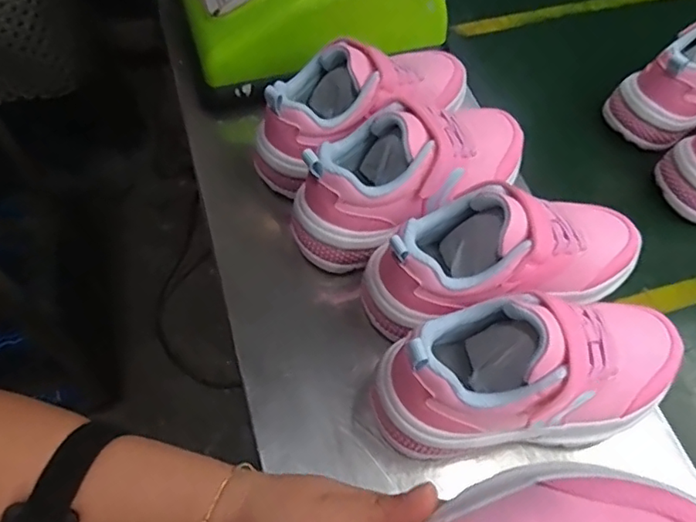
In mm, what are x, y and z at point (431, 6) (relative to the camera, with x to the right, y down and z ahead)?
(73, -223, 496)

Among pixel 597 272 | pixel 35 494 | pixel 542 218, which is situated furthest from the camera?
pixel 597 272

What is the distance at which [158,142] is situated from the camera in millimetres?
1324

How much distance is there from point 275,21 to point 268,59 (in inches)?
1.26

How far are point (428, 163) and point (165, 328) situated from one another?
2.878ft

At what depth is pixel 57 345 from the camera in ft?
3.153

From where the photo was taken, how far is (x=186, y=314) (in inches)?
44.85

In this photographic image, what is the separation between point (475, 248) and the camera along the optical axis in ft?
1.185

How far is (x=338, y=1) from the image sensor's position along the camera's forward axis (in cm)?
45.5

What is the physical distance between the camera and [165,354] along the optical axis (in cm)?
109.5

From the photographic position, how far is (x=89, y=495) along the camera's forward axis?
0.271 meters

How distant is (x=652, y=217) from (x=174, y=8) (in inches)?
19.73

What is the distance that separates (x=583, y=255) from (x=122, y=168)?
116.0cm

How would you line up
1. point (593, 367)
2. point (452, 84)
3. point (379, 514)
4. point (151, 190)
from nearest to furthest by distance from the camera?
1. point (379, 514)
2. point (593, 367)
3. point (452, 84)
4. point (151, 190)

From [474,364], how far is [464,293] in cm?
4.4

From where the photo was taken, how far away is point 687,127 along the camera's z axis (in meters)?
0.510

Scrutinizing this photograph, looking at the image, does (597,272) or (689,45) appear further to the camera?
(689,45)

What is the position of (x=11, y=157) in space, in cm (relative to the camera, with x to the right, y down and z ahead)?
(-52.9, -16.2, 86.1)

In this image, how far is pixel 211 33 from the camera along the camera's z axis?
0.479 m

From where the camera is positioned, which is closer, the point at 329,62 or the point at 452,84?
the point at 329,62

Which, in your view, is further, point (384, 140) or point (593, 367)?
point (384, 140)

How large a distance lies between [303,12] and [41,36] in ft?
2.332

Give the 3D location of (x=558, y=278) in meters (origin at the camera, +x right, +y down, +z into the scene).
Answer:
(0.140, 0.012, 0.380)
